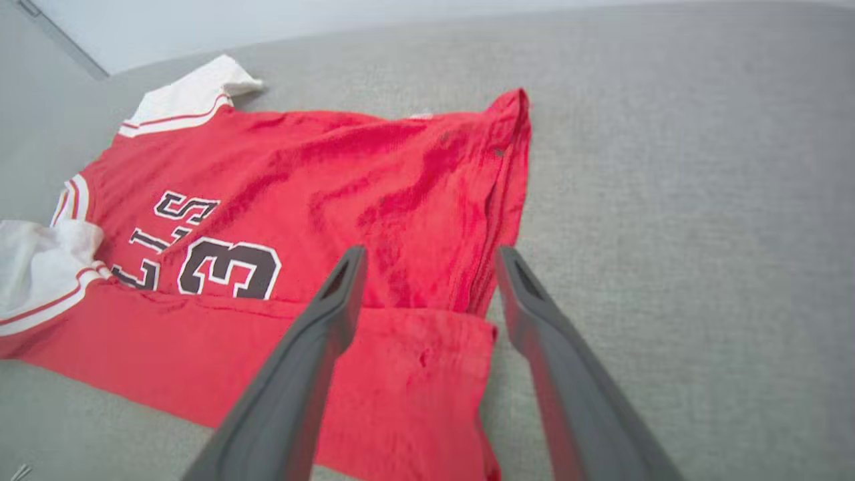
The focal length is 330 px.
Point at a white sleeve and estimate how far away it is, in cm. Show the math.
Position in the image: (179, 105)
Edges: (121, 135), (246, 72)
Span in pixels = √((246 − 121)² + (135 − 72)²) = 140 px
True span ≈ 15.6 cm
Depth = focal length × true span / span in pixels = 330 × 15.6 / 140 = 36.8 cm
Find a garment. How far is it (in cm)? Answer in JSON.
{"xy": [227, 196], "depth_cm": 24.4}
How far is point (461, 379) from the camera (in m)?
0.154
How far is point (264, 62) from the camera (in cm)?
39.1
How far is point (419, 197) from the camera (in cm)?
21.3
